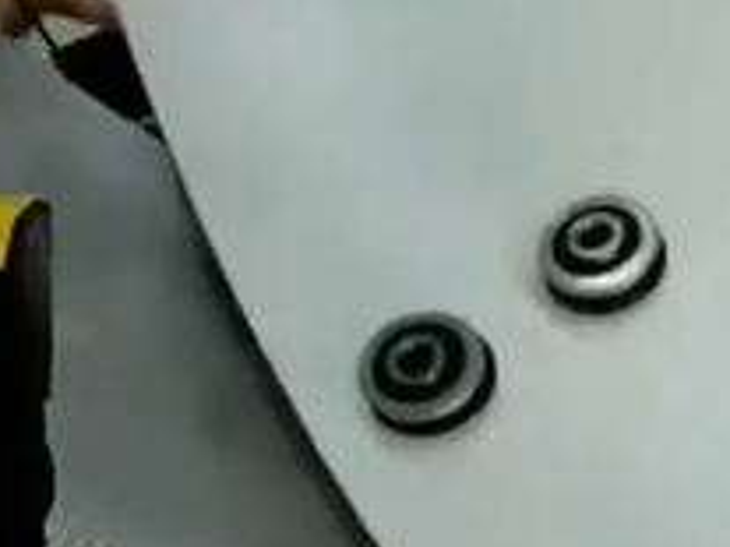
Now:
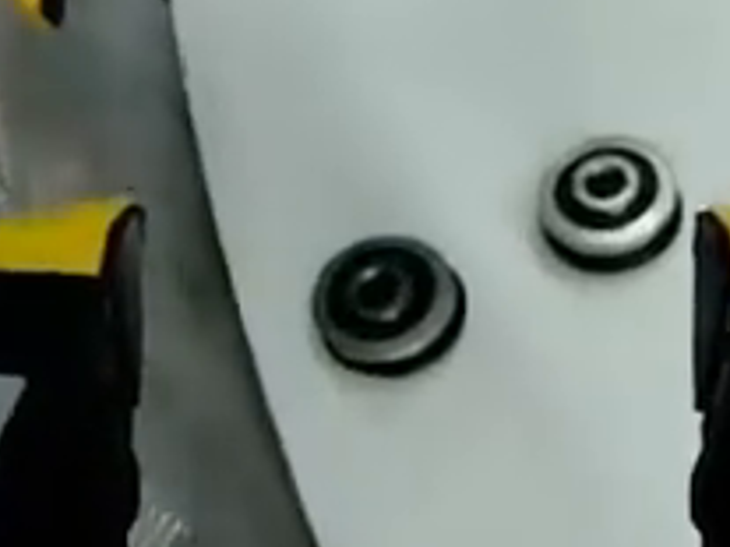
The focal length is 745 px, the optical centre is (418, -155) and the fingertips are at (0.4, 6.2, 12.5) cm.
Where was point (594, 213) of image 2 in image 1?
[589, 263]
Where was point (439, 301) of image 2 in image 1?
[470, 361]
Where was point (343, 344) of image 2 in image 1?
[392, 410]
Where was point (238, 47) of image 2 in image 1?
[237, 169]
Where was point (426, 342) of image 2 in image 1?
[465, 397]
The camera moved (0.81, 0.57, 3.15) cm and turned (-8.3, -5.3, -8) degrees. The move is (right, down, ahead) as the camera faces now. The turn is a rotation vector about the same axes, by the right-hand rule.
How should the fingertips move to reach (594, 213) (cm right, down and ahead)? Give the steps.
Match in image 1: (589, 263)
Lens distortion: too large to triangulate
Depth by eye ≈ 18.8 cm
Right of the camera ≈ 5.0 cm
Down from the camera ≈ 10.4 cm
Offset = (right, down, depth) - fingertips = (5.0, 10.4, 18.8) - (0.4, 6.2, 12.5) = (4.6, 4.2, 6.3) cm
Between the fingers? no
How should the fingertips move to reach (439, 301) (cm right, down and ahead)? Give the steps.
Match in image 1: (470, 361)
Lens distortion: too large to triangulate
Depth by eye ≈ 17.5 cm
Right of the camera ≈ 0.6 cm
Down from the camera ≈ 12.4 cm
Offset = (right, down, depth) - fingertips = (0.6, 12.4, 17.5) - (0.4, 6.2, 12.5) = (0.2, 6.2, 5.0) cm
Between the fingers? no
